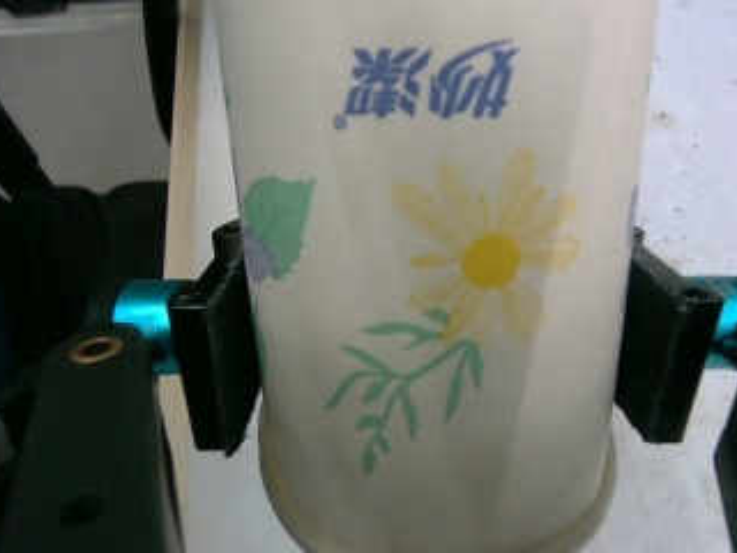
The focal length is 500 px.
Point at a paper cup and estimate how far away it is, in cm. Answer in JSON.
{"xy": [438, 118], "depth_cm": 6.0}
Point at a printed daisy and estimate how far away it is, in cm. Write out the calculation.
Pixel: (498, 238)
Opposite edges: (411, 262), (575, 237)
Apparent size = √((575 - 411)² + (262 - 237)²) = 166 px
True size ≈ 2.2 cm
Depth = focal length × true size / apparent size = 500 × 2.2 / 166 = 6.6 cm
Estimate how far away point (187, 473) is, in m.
0.160
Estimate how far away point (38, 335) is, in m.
0.274
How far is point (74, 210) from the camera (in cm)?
32.9
